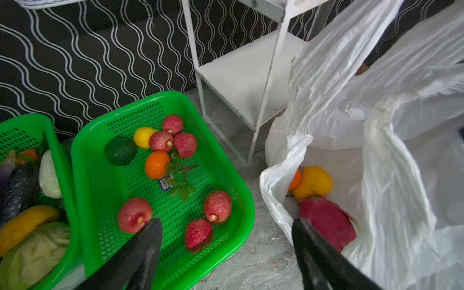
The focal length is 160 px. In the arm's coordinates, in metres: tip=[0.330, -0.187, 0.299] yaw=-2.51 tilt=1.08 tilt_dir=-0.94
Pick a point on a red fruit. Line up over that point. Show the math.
Red fruit: at (136, 212)
Going straight down, the gripper lands at: (227, 248)
Gap right in the image ≈ -0.171 m
Gap up in the image ≈ 0.057 m
Image right, in the arm's axes = (cos(yaw), sin(yaw)) = (cos(-2.51), sin(-2.51)) = (-0.807, -0.590)
Image up, in the arm's axes = (-sin(yaw), cos(yaw)) = (0.590, -0.807)
Move = gap right * image right + gap up * image up = -0.171 * (-0.807, -0.590) + 0.057 * (0.590, -0.807) = (0.172, 0.055) m
Target = tip + move = (0.330, -0.187) + (0.172, 0.055) = (0.502, -0.132) m
Distance to move = sqrt(0.172^2 + 0.055^2) = 0.181 m
Lined up before moving (within 0.02 m)? 0.181 >= 0.02, so no
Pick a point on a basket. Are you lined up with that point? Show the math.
Basket: at (107, 183)
Going straight down, the gripper lands at: (227, 248)
Gap right in the image ≈ -0.259 m
Gap up in the image ≈ 0.114 m
Image right, in the arm's axes = (cos(yaw), sin(yaw)) = (cos(-2.51), sin(-2.51)) = (-0.807, -0.590)
Image up, in the arm's axes = (-sin(yaw), cos(yaw)) = (0.590, -0.807)
Move = gap right * image right + gap up * image up = -0.259 * (-0.807, -0.590) + 0.114 * (0.590, -0.807) = (0.276, 0.061) m
Target = tip + move = (0.330, -0.187) + (0.276, 0.061) = (0.606, -0.126) m
Distance to move = sqrt(0.276^2 + 0.061^2) = 0.283 m
Lined up (within 0.02 m)? 0.283 >= 0.02, so no
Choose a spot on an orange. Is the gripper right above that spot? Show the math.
Orange: at (158, 159)
Going straight down, the gripper lands at: (227, 248)
Gap right in the image ≈ -0.154 m
Gap up in the image ≈ 0.159 m
Image right, in the arm's axes = (cos(yaw), sin(yaw)) = (cos(-2.51), sin(-2.51)) = (-0.807, -0.590)
Image up, in the arm's axes = (-sin(yaw), cos(yaw)) = (0.590, -0.807)
Move = gap right * image right + gap up * image up = -0.154 * (-0.807, -0.590) + 0.159 * (0.590, -0.807) = (0.218, -0.037) m
Target = tip + move = (0.330, -0.187) + (0.218, -0.037) = (0.548, -0.224) m
Distance to move = sqrt(0.218^2 + (-0.037)^2) = 0.221 m
Lined up (within 0.02 m)? 0.221 >= 0.02, so no
